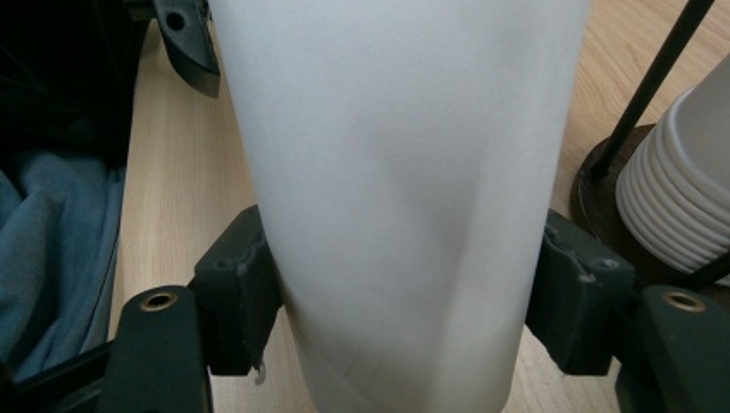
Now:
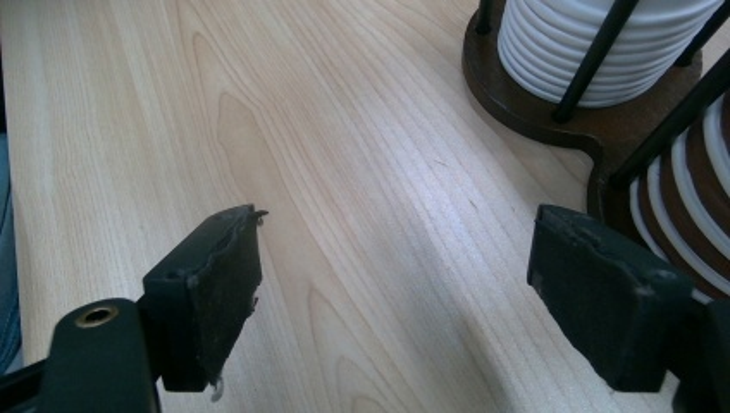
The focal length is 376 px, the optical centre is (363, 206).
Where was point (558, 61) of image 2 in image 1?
[696, 238]
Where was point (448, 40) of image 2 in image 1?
[557, 170]
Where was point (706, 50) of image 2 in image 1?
out of view
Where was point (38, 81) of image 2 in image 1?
[160, 139]
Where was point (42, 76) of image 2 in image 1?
[164, 134]
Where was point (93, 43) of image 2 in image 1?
[213, 111]
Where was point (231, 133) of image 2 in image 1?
hidden
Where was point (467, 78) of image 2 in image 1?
[577, 218]
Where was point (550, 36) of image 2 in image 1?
[691, 215]
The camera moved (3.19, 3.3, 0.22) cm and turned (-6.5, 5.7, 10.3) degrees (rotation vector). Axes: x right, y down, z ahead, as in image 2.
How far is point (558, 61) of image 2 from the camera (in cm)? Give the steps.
Match in image 1: (696, 238)
Lens distortion: small
Without the rotation = (696, 238) rotated by (6.5, -5.7, -10.3) degrees = (633, 142)
Parallax in y = 142 - 61 = 81 px
Pixels from centre = 142 - 206 = -64 px
Depth = (focal length × move down - pixels from centre × move ahead) / parallax = (376 × 3.3 - (-64) × 0.22) / 81 = (1240.8 - (-14.08)) / 81 = 1254.88 / 81 = 15.5 cm
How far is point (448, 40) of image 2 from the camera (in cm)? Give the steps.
Match in image 1: (557, 170)
Lens distortion: small
Without the rotation = (557, 170) rotated by (6.5, -5.7, -10.3) degrees = (503, 99)
Parallax in y = 99 - 40 = 59 px
Pixels from centre = 99 - 206 = -107 px
Depth = (focal length × move down - pixels from centre × move ahead) / parallax = (376 × 3.3 - (-107) × 0.22) / 59 = (1240.8 - (-23.54)) / 59 = 1264.34 / 59 = 21.4 cm
